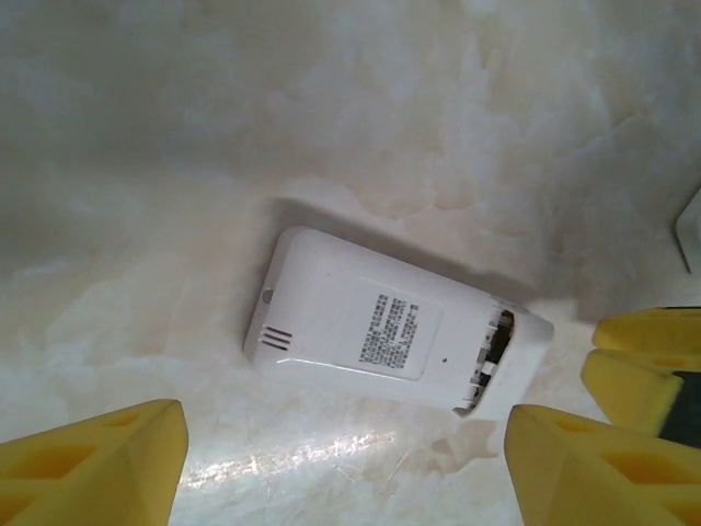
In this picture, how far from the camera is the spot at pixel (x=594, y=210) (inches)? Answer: Looks like 9.1 inches.
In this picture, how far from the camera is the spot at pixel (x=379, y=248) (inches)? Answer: Looks like 6.9 inches.
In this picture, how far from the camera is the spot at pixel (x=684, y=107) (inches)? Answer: Looks like 10.0 inches.
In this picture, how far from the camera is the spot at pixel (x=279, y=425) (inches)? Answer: Looks like 6.5 inches.
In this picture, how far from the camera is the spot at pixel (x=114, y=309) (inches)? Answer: Looks like 5.3 inches.
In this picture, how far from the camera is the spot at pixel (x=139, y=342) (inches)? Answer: Looks like 5.5 inches.
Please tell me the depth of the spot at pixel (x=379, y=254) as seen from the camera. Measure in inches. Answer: It's 6.4 inches away.
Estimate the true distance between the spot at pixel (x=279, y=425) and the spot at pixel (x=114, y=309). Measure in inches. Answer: Around 2.9 inches, point to point.
